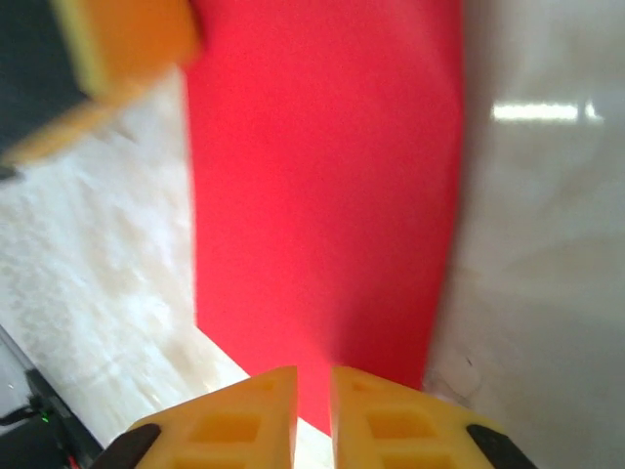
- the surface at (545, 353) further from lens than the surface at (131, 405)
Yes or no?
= no
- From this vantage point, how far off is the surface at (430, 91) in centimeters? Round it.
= 7
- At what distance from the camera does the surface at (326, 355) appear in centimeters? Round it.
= 11
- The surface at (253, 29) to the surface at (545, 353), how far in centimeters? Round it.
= 9
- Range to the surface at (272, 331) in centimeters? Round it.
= 12
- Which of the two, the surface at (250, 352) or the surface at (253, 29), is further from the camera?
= surface at (250, 352)
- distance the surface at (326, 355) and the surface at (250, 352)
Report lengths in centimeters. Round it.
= 4
